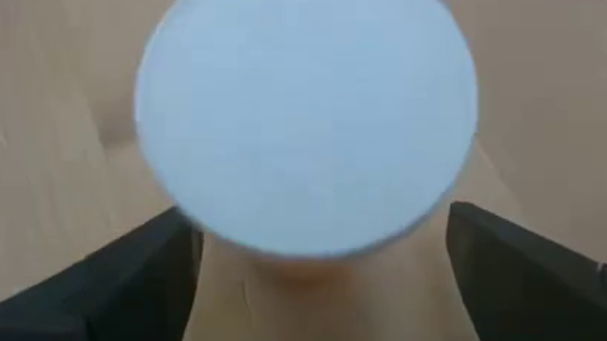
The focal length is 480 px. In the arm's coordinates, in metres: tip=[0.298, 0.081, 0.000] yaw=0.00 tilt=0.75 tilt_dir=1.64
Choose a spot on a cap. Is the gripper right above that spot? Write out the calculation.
Cap: at (307, 99)
Spot straight below the gripper: (331, 230)
Offset right in the image ≈ -0.004 m
Offset up in the image ≈ 0.010 m
Image right, in the arm's axes = (cos(yaw), sin(yaw)) = (cos(0.00), sin(0.00)) = (1.000, 0.000)
Image up, in the arm's axes = (-sin(yaw), cos(yaw)) = (0.000, 1.000)
Move = offset right * image right + offset up * image up = -0.004 * (1.000, 0.000) + 0.010 * (0.000, 1.000) = (-0.004, 0.010) m
Goal = tip + move = (0.298, 0.081) + (-0.004, 0.010) = (0.294, 0.091) m
Distance to move = sqrt((-0.004)^2 + 0.010^2) = 0.011 m
Lined up (within 0.02 m)? 0.011 < 0.02, so yes
